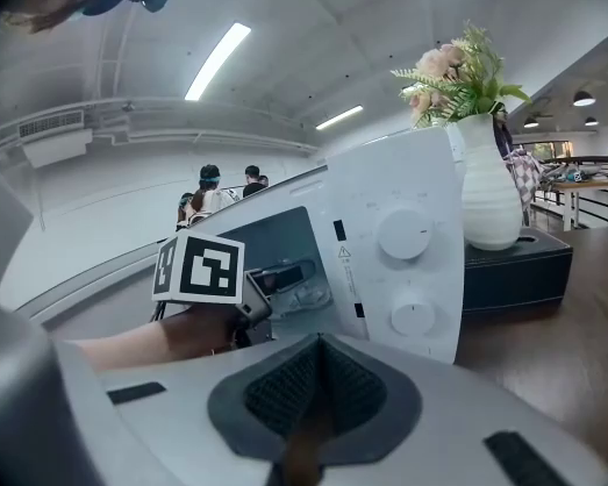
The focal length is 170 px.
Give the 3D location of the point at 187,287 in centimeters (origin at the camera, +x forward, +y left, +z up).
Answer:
(13.3, 9.9, -3.7)

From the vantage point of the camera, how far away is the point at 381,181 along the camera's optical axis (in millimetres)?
120

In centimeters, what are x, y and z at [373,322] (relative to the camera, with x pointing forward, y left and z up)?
(16.3, -7.1, -8.3)

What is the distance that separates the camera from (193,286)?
13.7 centimetres

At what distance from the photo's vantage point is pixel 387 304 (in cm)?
14.7

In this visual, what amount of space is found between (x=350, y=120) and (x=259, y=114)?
246.9 cm

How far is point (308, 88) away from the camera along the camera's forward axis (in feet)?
11.26

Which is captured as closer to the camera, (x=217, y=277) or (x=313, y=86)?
(x=217, y=277)

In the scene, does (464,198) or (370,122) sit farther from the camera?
(370,122)

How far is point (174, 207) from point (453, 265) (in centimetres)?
350.4

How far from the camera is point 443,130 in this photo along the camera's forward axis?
0.09 metres

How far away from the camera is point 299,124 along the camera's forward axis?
3.86m

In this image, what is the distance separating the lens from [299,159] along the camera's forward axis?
5092mm

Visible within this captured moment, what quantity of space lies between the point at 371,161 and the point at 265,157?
4726 millimetres

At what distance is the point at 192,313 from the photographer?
0.15 m

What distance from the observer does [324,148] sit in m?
4.97

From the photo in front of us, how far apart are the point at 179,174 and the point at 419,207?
145.05 inches

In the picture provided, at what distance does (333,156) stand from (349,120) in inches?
217.41

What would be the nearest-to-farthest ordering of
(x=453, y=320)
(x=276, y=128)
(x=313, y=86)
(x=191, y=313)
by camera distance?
(x=453, y=320), (x=191, y=313), (x=313, y=86), (x=276, y=128)

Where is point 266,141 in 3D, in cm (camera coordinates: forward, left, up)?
(380.3, 90.5, 238.6)

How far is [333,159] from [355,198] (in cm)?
3.6

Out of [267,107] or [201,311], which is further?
[267,107]

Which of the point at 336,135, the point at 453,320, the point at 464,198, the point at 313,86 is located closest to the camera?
the point at 453,320
